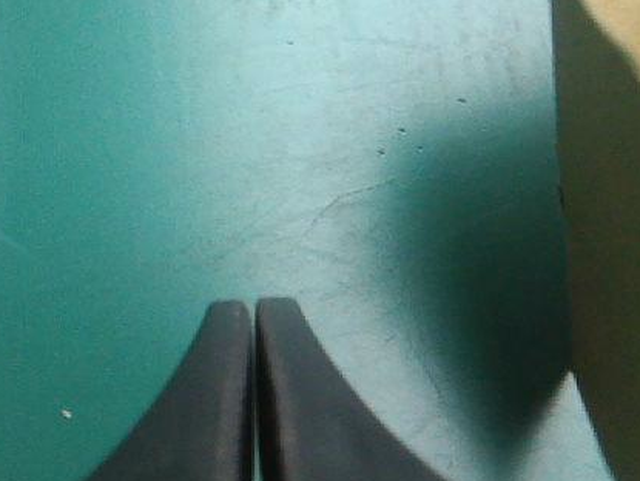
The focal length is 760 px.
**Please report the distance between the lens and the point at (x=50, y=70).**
Around 0.316m

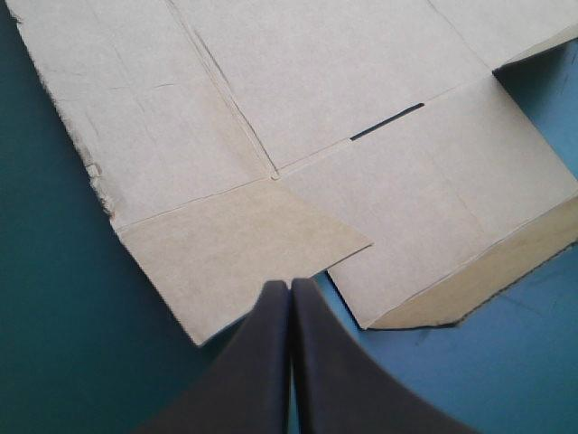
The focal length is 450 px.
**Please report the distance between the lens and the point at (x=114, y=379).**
Around 0.234m

